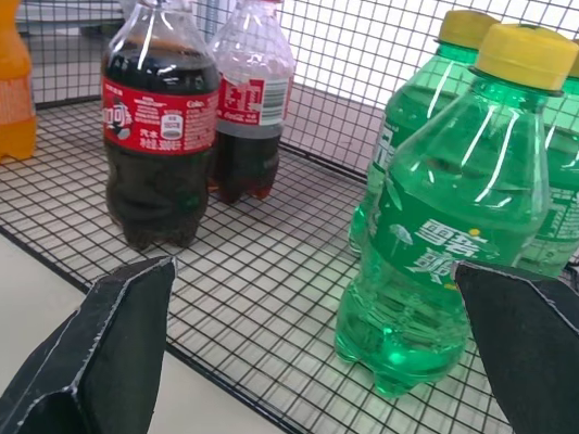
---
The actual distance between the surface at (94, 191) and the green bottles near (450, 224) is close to 26.5 centimetres.
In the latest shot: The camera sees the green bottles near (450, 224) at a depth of 15.1 centimetres.
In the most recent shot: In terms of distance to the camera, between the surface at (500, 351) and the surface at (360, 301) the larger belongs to the surface at (360, 301).
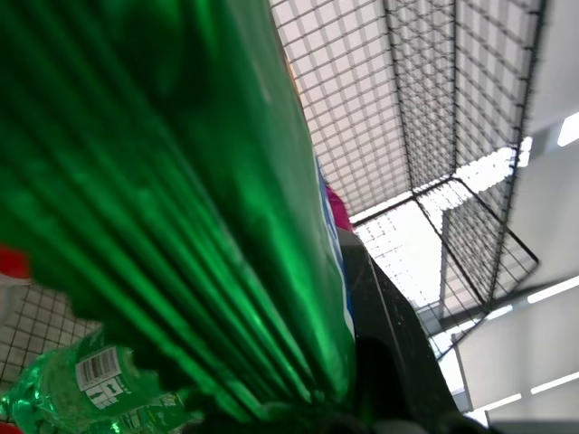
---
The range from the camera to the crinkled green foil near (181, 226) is 5.2 centimetres.
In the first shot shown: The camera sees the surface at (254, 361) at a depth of 21.7 centimetres.
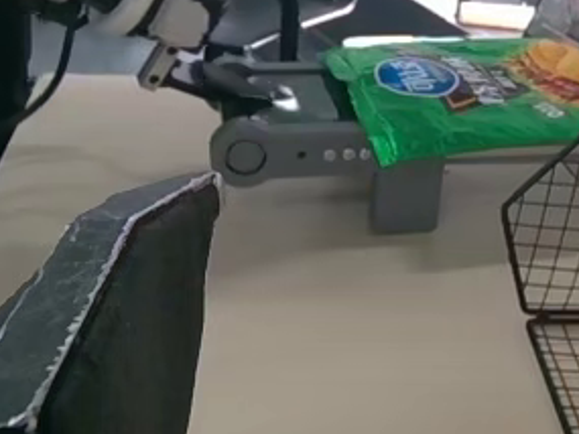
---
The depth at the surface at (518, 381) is 39.8 centimetres.
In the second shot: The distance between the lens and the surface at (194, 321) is 6.0 centimetres.
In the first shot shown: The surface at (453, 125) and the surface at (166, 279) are 11.2 centimetres apart.
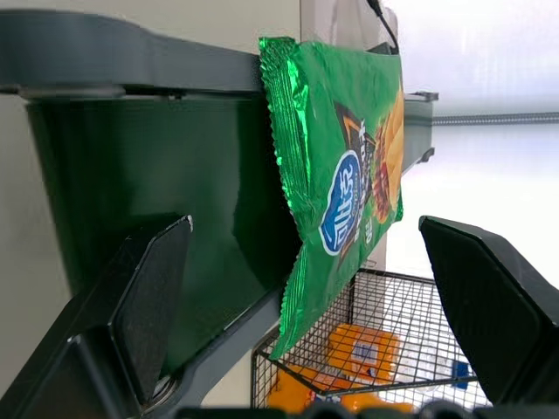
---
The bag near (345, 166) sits 14.2 centimetres from the camera.
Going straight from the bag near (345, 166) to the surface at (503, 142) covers 84.8 centimetres.
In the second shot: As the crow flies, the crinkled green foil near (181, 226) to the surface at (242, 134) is 1.6 centimetres.
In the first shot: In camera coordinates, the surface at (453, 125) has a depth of 15.2 centimetres.
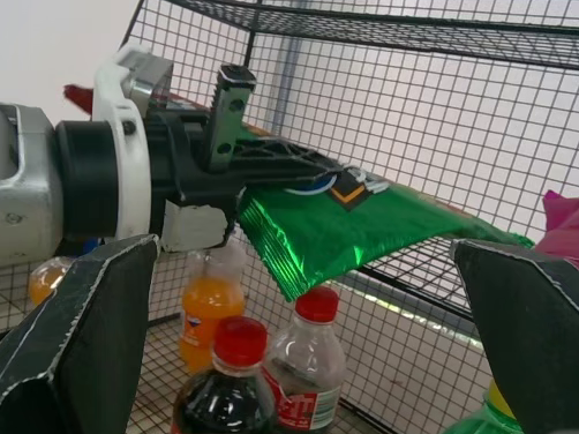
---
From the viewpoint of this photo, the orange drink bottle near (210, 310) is 38.6 centimetres away.
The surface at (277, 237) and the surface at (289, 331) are 15.0 centimetres apart.
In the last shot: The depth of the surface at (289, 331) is 31.8 centimetres.
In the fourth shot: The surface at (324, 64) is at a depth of 12.1 centimetres.
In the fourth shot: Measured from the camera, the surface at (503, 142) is 80.7 centimetres away.
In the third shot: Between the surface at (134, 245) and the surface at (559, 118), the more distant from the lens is the surface at (559, 118).
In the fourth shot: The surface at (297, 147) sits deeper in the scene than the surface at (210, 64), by 2.0 centimetres.
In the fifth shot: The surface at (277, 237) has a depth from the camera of 18.6 centimetres.
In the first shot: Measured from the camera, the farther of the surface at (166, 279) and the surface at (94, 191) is the surface at (94, 191).
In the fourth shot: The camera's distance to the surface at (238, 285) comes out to 12.6 centimetres.
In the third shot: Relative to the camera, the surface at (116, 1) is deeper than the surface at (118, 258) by 33.9 centimetres.
